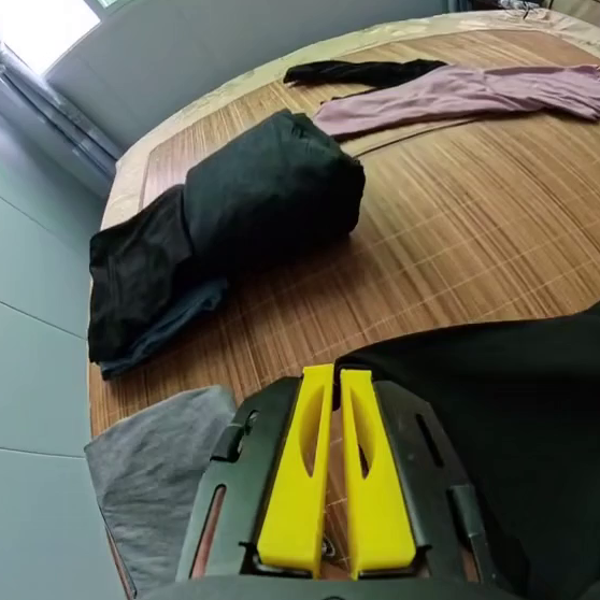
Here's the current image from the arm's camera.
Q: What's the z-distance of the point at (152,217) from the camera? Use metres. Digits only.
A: 0.619
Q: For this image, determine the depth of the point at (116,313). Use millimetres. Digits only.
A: 518
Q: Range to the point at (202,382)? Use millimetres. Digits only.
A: 490
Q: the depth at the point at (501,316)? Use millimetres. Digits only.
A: 363
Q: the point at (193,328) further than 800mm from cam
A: No
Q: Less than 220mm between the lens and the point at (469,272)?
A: No
